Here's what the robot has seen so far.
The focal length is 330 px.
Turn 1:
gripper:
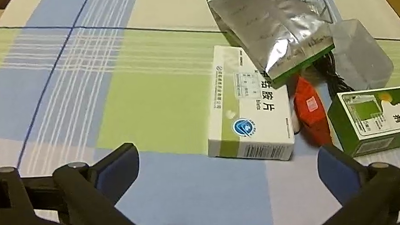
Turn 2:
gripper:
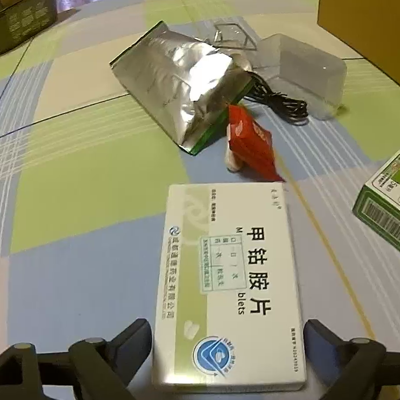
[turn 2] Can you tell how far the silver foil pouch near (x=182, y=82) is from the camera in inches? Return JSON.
{"result_in": 10}

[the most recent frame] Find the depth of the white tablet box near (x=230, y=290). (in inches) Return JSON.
{"result_in": 6}

